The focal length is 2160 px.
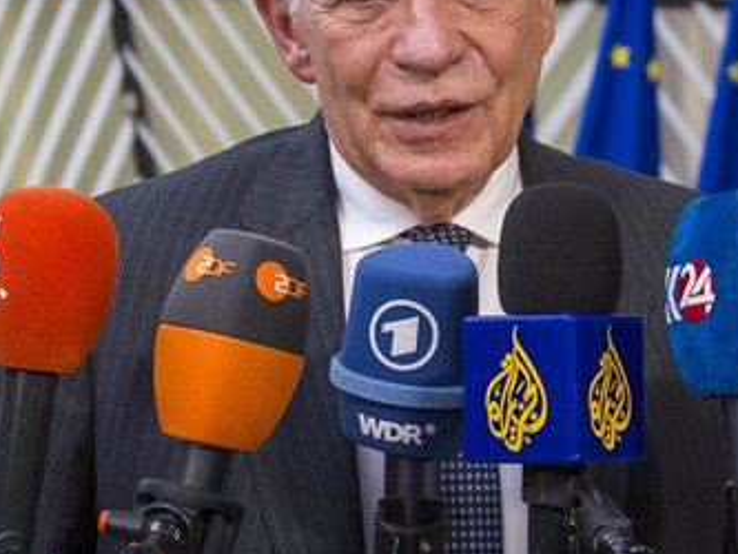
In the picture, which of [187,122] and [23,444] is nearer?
[23,444]

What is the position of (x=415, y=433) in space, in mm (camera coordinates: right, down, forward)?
(29, 97, 1351)

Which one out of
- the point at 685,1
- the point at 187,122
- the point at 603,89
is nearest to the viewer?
the point at 603,89

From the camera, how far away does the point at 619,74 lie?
7.49 meters

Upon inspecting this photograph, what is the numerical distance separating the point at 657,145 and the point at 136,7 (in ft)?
13.5

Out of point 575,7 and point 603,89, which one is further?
point 575,7

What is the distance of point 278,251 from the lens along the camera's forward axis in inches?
55.8

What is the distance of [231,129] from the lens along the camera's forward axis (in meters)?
10.8

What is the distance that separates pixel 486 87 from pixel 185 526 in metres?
0.67

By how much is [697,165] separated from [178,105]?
301 cm

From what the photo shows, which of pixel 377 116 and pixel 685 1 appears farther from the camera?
pixel 685 1

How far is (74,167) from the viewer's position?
1141 cm

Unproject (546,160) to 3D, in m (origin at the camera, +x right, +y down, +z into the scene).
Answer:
(0.17, -0.11, 2.01)

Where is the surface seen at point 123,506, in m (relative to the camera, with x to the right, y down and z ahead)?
(-0.20, 0.19, 1.80)

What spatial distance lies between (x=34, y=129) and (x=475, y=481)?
10096 millimetres

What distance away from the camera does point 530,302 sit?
1.35 metres

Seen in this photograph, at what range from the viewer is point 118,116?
36.4 ft

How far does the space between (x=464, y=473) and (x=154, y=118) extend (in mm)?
9342

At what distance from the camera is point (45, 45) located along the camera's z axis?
37.3ft

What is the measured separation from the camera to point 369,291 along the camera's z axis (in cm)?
139

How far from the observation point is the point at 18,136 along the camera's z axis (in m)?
11.7

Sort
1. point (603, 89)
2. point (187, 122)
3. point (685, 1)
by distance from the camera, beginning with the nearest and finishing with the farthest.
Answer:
point (603, 89)
point (685, 1)
point (187, 122)

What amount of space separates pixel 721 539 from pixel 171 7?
9.07 meters
